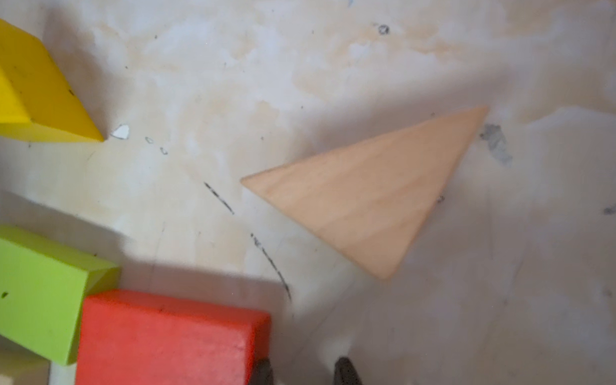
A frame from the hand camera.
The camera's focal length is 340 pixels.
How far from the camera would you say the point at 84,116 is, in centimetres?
about 12.6cm
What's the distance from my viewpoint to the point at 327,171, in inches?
about 3.0in
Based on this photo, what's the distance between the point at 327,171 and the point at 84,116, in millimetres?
about 105mm
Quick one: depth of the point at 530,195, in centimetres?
about 9.4cm
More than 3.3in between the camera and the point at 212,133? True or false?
true
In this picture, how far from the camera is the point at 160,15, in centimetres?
about 12.6cm
